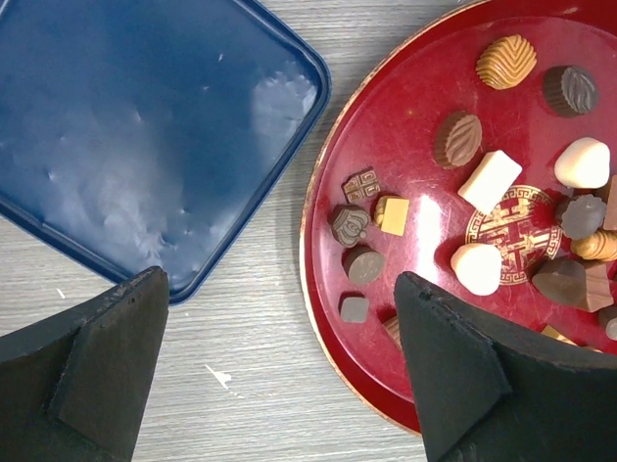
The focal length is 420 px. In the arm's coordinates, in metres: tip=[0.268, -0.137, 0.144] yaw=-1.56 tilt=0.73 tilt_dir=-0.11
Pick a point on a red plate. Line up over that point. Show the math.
Red plate: pixel (602, 31)
Where the gripper would land: (262, 226)
Gap right in the picture ≈ 0.216 m
Gap up in the picture ≈ 0.123 m
Picture right, in the arm's axes = (cos(yaw), sin(yaw)) = (cos(-1.56), sin(-1.56)) = (0.011, -1.000)
Picture up, in the arm's axes = (-sin(yaw), cos(yaw)) = (1.000, 0.011)
Move = gap right × picture right + gap up × picture up = 0.216 × (0.011, -1.000) + 0.123 × (1.000, 0.011) = (0.125, -0.215) m
New position = tip + move = (0.268, -0.137) + (0.125, -0.215) = (0.393, -0.352) m
Distance to move = √(0.125² + (-0.215)²) = 0.249 m
Lined up before the move (within 0.02 m)? 0.249 ≥ 0.02, so no
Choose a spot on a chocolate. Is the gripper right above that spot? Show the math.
Chocolate: pixel (571, 90)
Where the gripper would land: (262, 226)
Gap right in the picture ≈ 0.190 m
Gap up in the picture ≈ 0.085 m
Picture right, in the arm's axes = (cos(yaw), sin(yaw)) = (cos(-1.56), sin(-1.56)) = (0.011, -1.000)
Picture up, in the arm's axes = (-sin(yaw), cos(yaw)) = (1.000, 0.011)
Move = gap right × picture right + gap up × picture up = 0.190 × (0.011, -1.000) + 0.085 × (1.000, 0.011) = (0.087, -0.189) m
New position = tip + move = (0.268, -0.137) + (0.087, -0.189) = (0.355, -0.326) m
Distance to move = √(0.087² + (-0.189)²) = 0.208 m
Lined up (within 0.02 m)? 0.208 ≥ 0.02, so no
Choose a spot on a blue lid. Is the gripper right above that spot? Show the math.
Blue lid: pixel (123, 109)
Where the gripper would land: (262, 226)
Gap right in the picture ≈ -0.083 m
Gap up in the picture ≈ 0.074 m
Picture right, in the arm's axes = (cos(yaw), sin(yaw)) = (cos(-1.56), sin(-1.56)) = (0.011, -1.000)
Picture up, in the arm's axes = (-sin(yaw), cos(yaw)) = (1.000, 0.011)
Move = gap right × picture right + gap up × picture up = -0.083 × (0.011, -1.000) + 0.074 × (1.000, 0.011) = (0.073, 0.084) m
New position = tip + move = (0.268, -0.137) + (0.073, 0.084) = (0.341, -0.053) m
Distance to move = √(0.073² + 0.084²) = 0.111 m
Lined up (within 0.02 m)? 0.111 ≥ 0.02, so no
